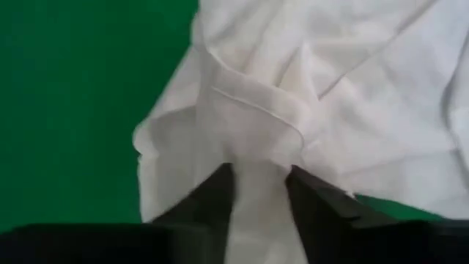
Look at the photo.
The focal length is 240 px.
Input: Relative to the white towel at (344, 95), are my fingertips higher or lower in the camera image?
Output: lower
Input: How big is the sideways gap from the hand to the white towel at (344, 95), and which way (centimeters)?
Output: right by 4.0 centimeters
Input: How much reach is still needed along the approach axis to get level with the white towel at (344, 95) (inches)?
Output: 0.6 inches
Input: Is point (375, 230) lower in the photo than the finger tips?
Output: yes
